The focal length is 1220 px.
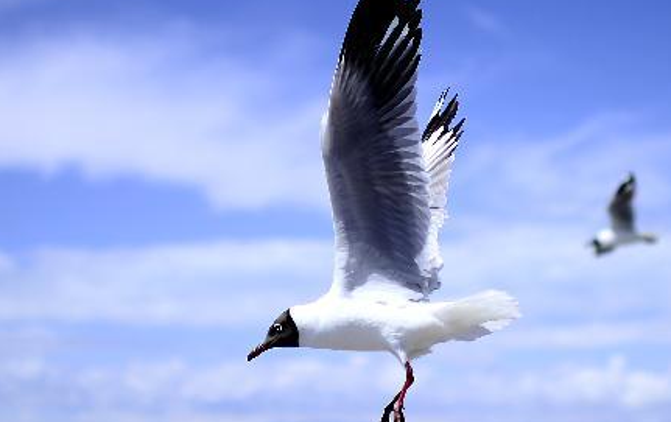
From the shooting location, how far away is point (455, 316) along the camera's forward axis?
4.92 metres

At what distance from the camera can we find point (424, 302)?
4971mm

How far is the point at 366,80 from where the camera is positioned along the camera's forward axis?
5.35 m

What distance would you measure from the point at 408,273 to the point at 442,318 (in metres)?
0.48

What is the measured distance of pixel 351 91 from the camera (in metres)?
5.38

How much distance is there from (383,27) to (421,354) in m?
1.52

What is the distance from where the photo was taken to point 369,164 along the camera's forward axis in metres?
5.43

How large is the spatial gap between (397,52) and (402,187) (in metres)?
0.59

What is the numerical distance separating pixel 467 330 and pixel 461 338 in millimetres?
48

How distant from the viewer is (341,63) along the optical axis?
5.39 m

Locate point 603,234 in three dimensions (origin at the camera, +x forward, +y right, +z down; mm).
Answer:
(22123, 4886, 423)

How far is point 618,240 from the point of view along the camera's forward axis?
21.9m

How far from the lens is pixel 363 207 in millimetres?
5367

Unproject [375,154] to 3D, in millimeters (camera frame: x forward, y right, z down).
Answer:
(5414, 180, -247)

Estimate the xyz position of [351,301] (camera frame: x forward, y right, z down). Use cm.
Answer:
(480, 6, 35)

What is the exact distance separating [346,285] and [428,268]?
16.3 inches

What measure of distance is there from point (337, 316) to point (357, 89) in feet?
4.07

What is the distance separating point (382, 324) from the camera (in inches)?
178
